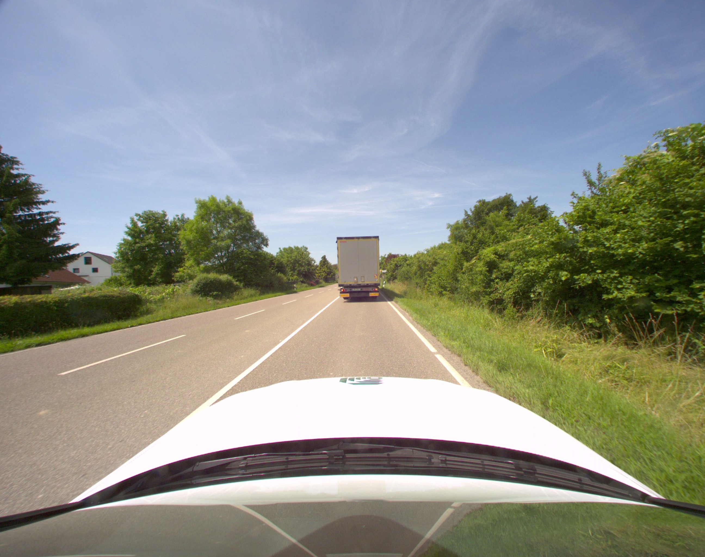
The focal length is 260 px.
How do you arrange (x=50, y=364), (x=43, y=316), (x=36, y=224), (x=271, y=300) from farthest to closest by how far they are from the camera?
(x=36, y=224) > (x=271, y=300) > (x=43, y=316) > (x=50, y=364)

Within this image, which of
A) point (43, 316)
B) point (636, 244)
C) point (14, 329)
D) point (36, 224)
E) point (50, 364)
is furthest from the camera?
point (36, 224)

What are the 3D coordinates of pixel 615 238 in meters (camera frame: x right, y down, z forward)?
(5.29, -0.79, 5.41)

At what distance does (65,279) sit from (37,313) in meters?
59.1

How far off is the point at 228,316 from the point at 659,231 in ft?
44.4

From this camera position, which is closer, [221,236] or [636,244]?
[636,244]

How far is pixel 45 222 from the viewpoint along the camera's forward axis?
83.4 ft

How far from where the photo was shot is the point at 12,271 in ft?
71.0

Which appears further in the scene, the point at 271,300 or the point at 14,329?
the point at 271,300

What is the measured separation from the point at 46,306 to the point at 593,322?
18.2 m

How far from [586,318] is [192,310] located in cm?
1665

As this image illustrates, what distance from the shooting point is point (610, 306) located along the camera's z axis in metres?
6.69

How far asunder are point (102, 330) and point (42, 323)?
11.0ft

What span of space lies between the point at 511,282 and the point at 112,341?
1233 cm

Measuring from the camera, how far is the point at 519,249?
30.1ft

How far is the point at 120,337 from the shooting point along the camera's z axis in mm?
8016

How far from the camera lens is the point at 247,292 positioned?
2481 cm

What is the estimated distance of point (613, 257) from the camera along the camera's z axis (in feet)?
18.4

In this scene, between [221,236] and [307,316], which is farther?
[221,236]

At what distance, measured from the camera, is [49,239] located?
1020 inches

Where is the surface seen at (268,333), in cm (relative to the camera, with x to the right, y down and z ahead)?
(-249, 158, 740)

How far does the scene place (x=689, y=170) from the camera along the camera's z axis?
429 cm

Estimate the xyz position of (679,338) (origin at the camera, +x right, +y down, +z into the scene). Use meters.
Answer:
(5.92, 1.12, 4.85)
